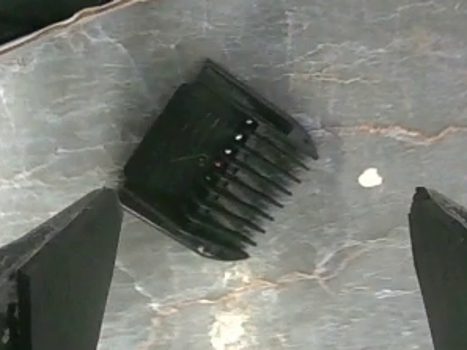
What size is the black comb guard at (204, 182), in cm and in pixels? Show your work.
Physical span ≈ 4.8 cm
Edges: (169, 234), (263, 99)
Span in the image = √((263 − 169)² + (234 − 99)²) = 165 px
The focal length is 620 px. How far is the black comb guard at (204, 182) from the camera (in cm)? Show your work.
Distance = focal length × physical span / span in the image = 620 × 4.8 / 165 = 18.0 cm
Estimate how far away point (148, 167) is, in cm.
17.5
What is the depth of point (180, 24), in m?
0.18
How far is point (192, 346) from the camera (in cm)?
19.6
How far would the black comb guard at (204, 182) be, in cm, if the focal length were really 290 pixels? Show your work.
Distance = focal length × physical span / span in the image = 290 × 4.8 / 165 = 8.4 cm
